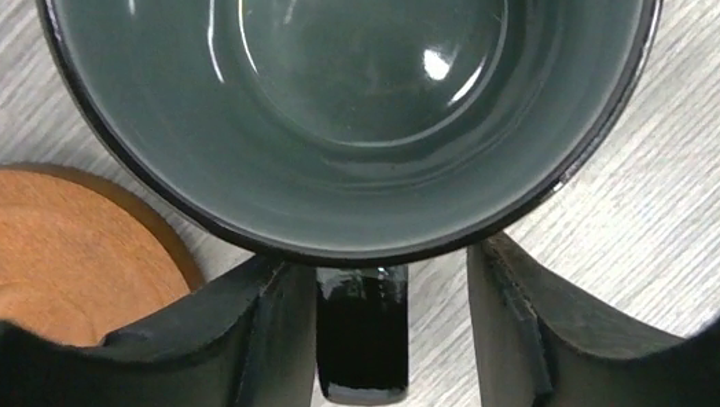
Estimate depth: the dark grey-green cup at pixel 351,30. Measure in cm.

15.8 centimetres.

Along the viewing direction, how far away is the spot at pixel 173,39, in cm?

11.6 centimetres.

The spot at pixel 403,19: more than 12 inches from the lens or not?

No.

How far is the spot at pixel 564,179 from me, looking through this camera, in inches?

3.3 inches.

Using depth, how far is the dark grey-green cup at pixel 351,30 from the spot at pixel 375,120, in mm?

25 millimetres.

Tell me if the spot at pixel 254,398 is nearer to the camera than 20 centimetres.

Yes.

